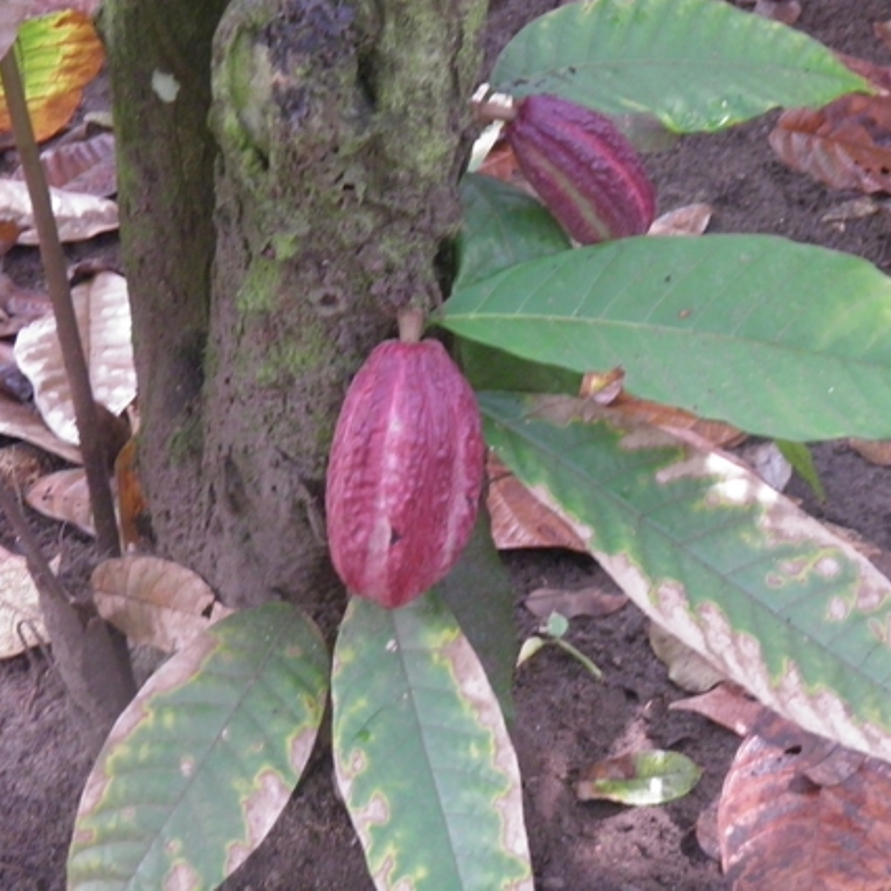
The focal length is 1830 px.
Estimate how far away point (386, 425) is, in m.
0.95
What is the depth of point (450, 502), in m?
0.97
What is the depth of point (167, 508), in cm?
124.1
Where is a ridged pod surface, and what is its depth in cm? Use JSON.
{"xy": [402, 473], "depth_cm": 94.8}
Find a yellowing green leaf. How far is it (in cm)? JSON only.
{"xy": [44, 73], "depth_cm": 127.2}
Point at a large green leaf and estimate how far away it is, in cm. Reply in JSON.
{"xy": [746, 336], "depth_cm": 95.4}
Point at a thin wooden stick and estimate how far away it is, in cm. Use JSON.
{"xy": [63, 311], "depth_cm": 117.4}
